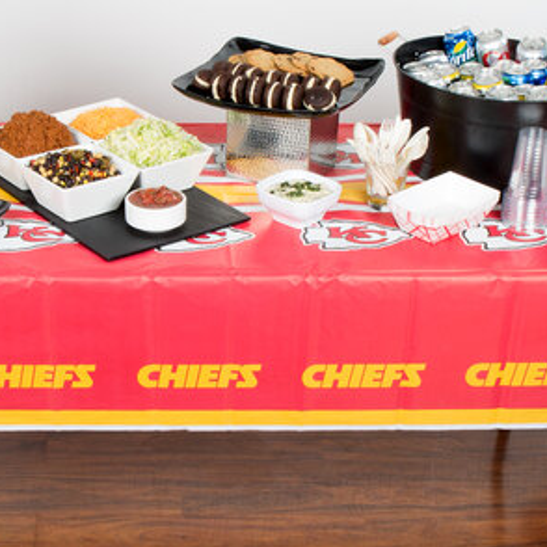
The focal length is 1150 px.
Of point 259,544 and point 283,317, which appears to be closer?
point 283,317

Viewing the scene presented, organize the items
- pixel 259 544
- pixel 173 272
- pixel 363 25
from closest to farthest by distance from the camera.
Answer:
pixel 173 272, pixel 259 544, pixel 363 25

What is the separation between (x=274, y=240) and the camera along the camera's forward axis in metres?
2.17

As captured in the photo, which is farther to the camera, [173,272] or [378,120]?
[378,120]

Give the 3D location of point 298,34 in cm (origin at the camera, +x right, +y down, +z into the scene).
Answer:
(7, -67, 325)

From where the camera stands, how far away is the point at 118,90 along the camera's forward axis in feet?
10.8

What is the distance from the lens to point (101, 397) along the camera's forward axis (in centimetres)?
215

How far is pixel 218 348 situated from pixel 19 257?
0.40 meters

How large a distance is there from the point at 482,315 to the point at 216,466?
875 mm

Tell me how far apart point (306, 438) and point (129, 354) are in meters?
0.85

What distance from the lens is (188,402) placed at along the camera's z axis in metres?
2.16

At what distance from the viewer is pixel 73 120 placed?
2464 millimetres

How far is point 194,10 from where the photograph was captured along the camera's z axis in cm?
320

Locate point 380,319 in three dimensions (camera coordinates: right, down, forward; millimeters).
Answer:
(193, 83, 2102)

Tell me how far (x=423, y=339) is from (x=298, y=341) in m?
0.23

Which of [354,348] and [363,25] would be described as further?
[363,25]

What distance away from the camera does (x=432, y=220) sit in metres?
2.16

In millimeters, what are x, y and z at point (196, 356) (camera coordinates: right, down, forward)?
(-143, 153, 2113)

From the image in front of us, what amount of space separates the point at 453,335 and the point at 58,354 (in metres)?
0.72

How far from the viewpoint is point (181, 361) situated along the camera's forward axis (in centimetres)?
212

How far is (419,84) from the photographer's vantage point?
2311 mm

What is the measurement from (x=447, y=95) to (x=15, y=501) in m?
1.29

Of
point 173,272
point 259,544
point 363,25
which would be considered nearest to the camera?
point 173,272
